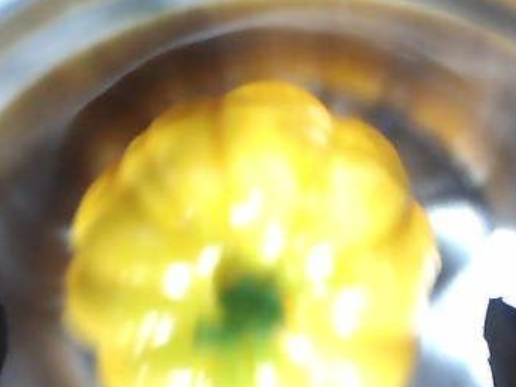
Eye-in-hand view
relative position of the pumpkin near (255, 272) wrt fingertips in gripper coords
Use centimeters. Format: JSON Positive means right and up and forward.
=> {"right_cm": 0.1, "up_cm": 0.6, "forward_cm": 0.7}
